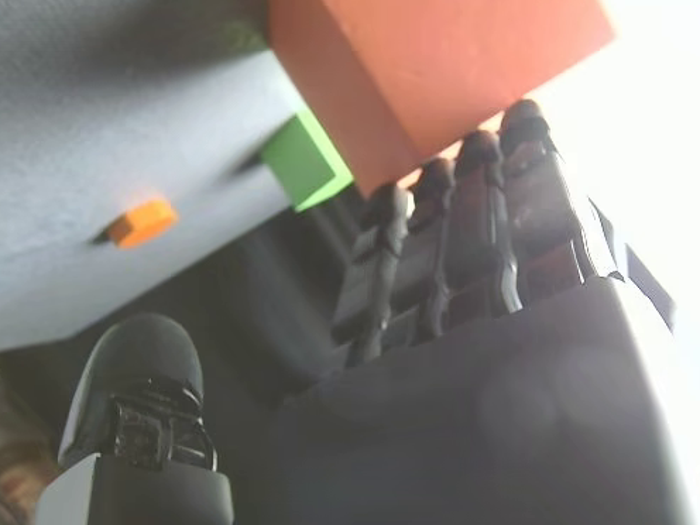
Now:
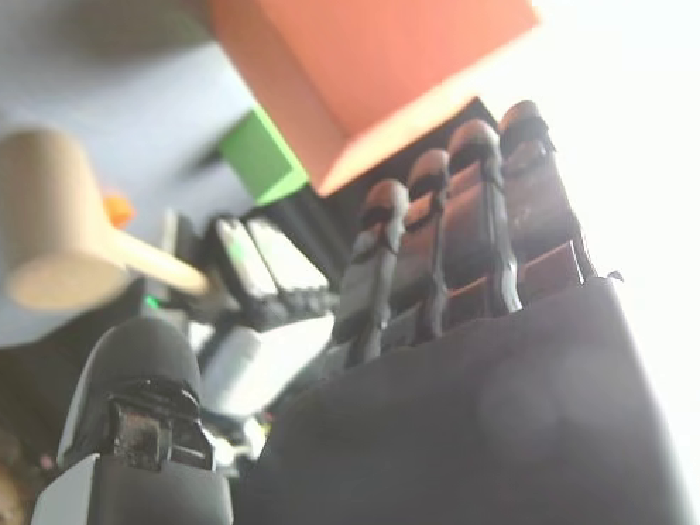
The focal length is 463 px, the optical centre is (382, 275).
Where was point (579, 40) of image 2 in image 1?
[624, 44]
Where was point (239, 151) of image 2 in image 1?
[280, 156]
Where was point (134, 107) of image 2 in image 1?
[186, 114]
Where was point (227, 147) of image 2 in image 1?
[269, 152]
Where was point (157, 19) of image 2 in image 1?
[218, 26]
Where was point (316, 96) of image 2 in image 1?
[389, 110]
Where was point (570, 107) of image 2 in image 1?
[612, 113]
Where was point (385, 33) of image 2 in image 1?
[460, 44]
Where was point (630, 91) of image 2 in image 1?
[676, 96]
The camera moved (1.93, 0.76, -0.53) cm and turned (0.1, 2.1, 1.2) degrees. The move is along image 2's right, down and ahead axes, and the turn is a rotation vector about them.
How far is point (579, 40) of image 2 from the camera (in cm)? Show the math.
Same point in image 1: (624, 44)
Lens distortion: small
Corrected for the turn = (624, 44) rotated by (-0.1, -2.1, -1.2) degrees = (598, 44)
Shift in x = 598 - 579 = 19 px
Pixels from centre = 598 - 382 = 216 px
Depth = (focal length * move right - pixels from centre * move ahead) / shift = (463 * 1.93 - 216 * (-0.53)) / 19 = (893.59 - (-114.48)) / 19 = 1008.07 / 19 = 53.1 cm
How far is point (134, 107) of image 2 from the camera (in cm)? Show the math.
Same point in image 1: (186, 114)
Lens distortion: small
Corrected for the turn = (186, 114) rotated by (-0.1, -2.1, -1.2) degrees = (162, 117)
Shift in x = 162 - 134 = 28 px
Pixels from centre = 162 - 382 = -220 px
Depth = (focal length * move right - pixels from centre * move ahead) / shift = (463 * 1.93 - (-220) * (-0.53)) / 28 = (893.59 - 116.6) / 28 = 776.99 / 28 = 27.7 cm
